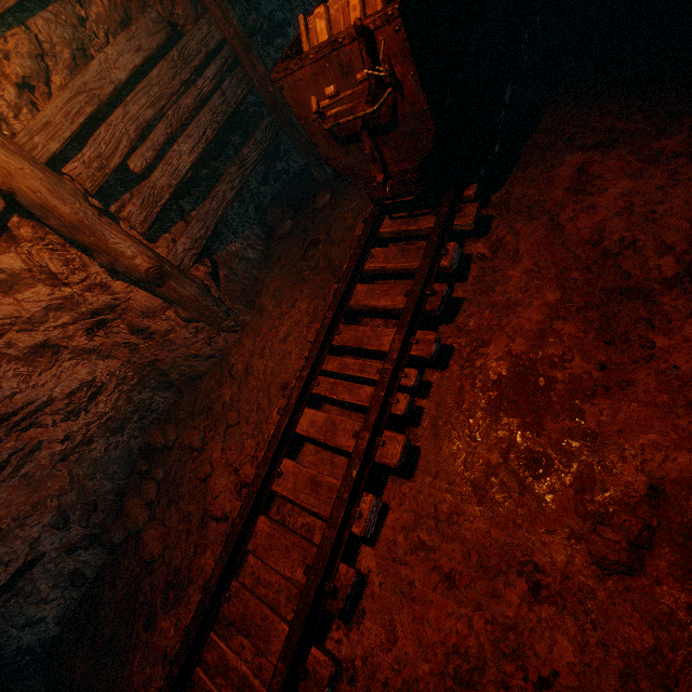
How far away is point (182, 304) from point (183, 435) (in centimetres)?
131

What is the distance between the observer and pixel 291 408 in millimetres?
2658

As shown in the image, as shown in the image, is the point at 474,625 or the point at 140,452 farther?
the point at 140,452

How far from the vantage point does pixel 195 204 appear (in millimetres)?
4109

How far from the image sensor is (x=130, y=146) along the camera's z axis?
319 centimetres

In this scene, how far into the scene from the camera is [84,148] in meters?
2.93

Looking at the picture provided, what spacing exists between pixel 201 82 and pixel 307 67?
212 cm

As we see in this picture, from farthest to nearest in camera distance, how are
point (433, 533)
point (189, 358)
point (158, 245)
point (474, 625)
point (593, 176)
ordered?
point (189, 358)
point (158, 245)
point (593, 176)
point (433, 533)
point (474, 625)

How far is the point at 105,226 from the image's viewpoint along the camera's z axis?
2.84 m

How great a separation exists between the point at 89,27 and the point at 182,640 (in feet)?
16.2

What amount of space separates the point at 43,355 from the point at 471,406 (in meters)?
3.71

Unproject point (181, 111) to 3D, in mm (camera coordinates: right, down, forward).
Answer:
(-1674, -2377, 3514)

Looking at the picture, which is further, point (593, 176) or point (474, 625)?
point (593, 176)

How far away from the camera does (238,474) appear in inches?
107

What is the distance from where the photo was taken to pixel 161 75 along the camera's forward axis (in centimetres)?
333

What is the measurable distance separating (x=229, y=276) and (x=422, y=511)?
3.31m

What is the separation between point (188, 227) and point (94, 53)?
1610mm

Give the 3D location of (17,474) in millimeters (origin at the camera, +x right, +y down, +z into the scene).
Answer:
(-2969, 1159, 3131)

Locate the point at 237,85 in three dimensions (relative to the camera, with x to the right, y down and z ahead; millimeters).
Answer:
(-1243, -2975, 3959)

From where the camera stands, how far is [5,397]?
9.90 feet

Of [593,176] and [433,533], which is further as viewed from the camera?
[593,176]

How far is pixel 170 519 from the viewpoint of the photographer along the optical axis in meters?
3.04

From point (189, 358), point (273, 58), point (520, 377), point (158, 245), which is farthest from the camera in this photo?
point (273, 58)
